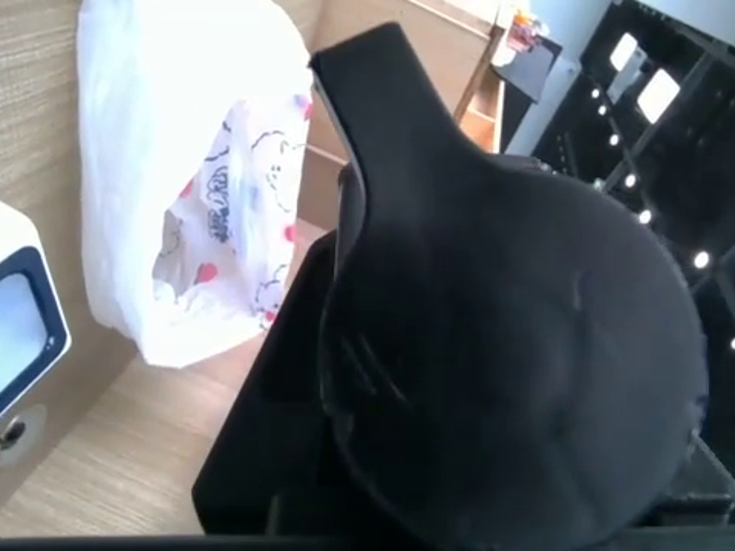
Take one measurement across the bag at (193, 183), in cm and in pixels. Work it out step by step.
Actual size ≈ 18.3 cm
Edge pixels: (81, 183), (299, 183)
Apparent size = 299 - 81 = 218 px
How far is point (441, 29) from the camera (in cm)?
73.5
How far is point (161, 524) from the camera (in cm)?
50.0
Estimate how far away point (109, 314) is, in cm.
39.9
